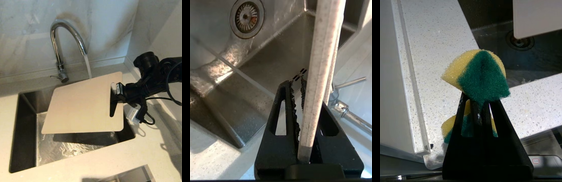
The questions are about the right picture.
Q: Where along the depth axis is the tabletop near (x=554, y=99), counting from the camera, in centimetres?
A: Somewhere near 32.3 centimetres.
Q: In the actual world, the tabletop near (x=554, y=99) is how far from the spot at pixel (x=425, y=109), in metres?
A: About 0.249 metres, straight-line.
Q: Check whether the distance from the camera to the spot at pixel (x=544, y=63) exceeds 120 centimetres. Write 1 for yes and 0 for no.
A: 0
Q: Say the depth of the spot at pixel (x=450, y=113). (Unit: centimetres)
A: That's 30.4 centimetres.
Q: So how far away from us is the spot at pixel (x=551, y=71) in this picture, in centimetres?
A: Close to 63.1 centimetres.
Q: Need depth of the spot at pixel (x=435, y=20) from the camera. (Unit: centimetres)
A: Around 43.3 centimetres.
